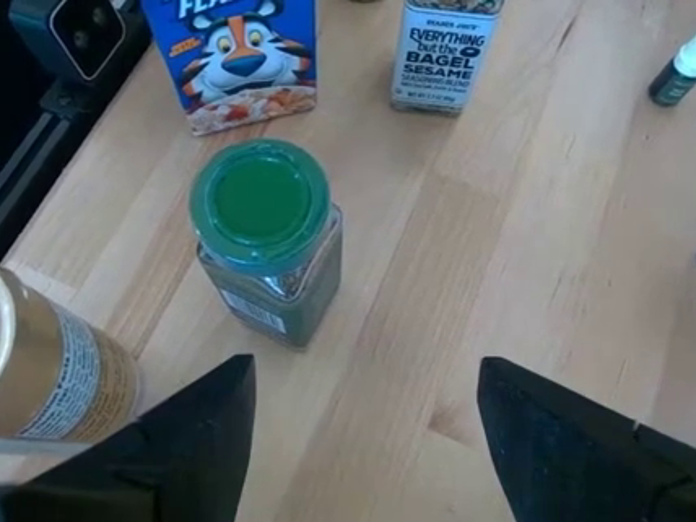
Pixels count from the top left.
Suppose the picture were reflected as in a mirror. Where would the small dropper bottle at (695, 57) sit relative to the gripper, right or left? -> left
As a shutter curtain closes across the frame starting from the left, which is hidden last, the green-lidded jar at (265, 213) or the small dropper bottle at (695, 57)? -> the small dropper bottle
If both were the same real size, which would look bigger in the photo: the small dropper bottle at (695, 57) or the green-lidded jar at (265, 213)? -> the green-lidded jar
